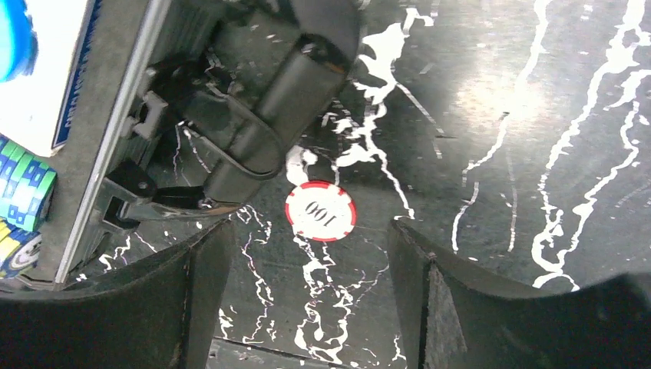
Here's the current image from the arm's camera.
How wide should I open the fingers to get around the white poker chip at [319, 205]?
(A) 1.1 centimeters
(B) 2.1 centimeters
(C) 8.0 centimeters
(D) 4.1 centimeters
(D) 4.1 centimeters
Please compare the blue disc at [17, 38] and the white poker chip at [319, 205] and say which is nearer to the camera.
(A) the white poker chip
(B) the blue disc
(B) the blue disc
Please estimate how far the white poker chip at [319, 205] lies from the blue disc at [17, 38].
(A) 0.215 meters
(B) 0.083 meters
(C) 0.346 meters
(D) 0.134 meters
(D) 0.134 meters
